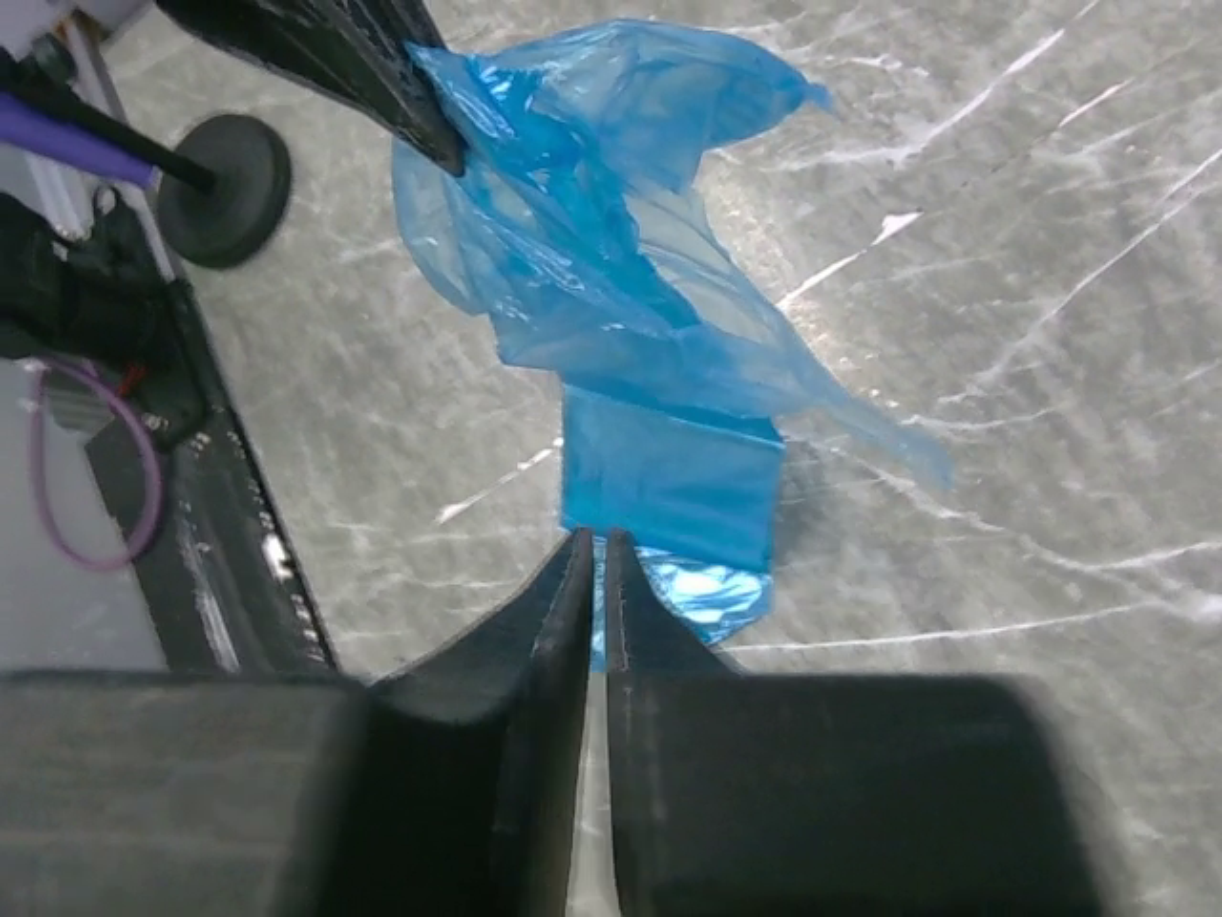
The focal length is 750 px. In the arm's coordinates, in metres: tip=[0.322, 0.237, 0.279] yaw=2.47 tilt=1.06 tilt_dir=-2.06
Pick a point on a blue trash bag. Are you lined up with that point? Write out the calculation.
Blue trash bag: pixel (569, 237)
Spot straight below the gripper: (769, 562)
Gap right in the picture ≈ -0.013 m
Gap up in the picture ≈ 0.074 m
Picture right, in the arm's axes = (cos(yaw), sin(yaw)) = (cos(2.47), sin(2.47)) = (-0.783, 0.622)
Picture up, in the arm's axes = (-sin(yaw), cos(yaw)) = (-0.622, -0.783)
Move = gap right × picture right + gap up × picture up = -0.013 × (-0.783, 0.622) + 0.074 × (-0.622, -0.783) = (-0.036, -0.066) m
Goal = tip + move = (0.322, 0.237) + (-0.036, -0.066) = (0.286, 0.171) m
Distance to move = √((-0.036)² + (-0.066)²) = 0.075 m
Lined up (within 0.02 m)? 0.075 ≥ 0.02, so no
